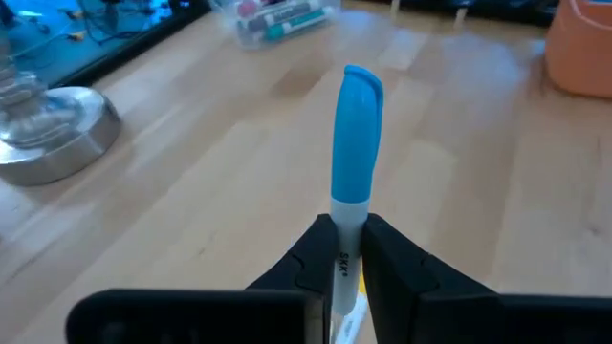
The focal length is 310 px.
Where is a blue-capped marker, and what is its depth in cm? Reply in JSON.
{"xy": [360, 98], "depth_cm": 8.4}
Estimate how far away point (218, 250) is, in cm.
25.6
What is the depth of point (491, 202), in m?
0.27
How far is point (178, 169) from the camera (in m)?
0.32
